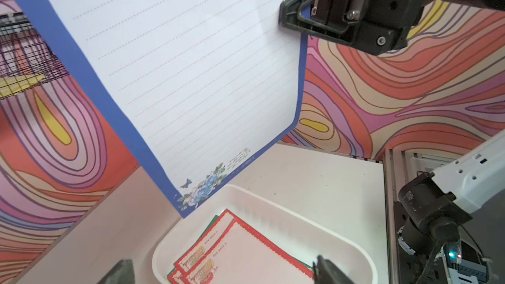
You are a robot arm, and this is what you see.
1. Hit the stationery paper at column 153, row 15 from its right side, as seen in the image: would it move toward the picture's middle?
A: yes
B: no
B: no
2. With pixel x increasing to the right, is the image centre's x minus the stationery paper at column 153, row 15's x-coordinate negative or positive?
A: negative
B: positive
B: positive
